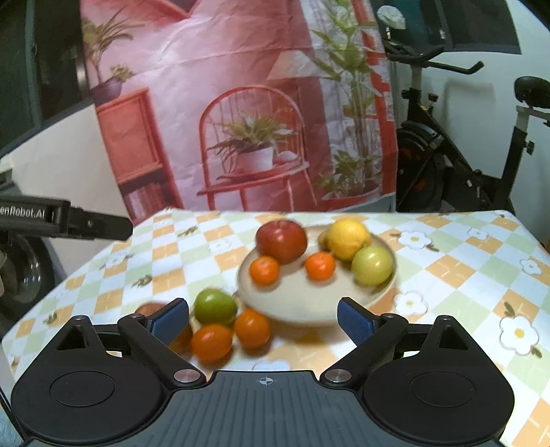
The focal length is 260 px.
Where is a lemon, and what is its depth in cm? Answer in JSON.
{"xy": [348, 235], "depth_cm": 30.4}
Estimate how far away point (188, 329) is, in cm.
24.1
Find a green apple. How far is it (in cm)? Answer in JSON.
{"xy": [373, 261], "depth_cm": 26.4}
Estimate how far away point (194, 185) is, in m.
0.915
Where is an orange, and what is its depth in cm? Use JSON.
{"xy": [319, 266], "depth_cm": 29.9}
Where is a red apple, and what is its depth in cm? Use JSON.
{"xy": [281, 239], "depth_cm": 32.2}
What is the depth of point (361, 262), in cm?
27.2
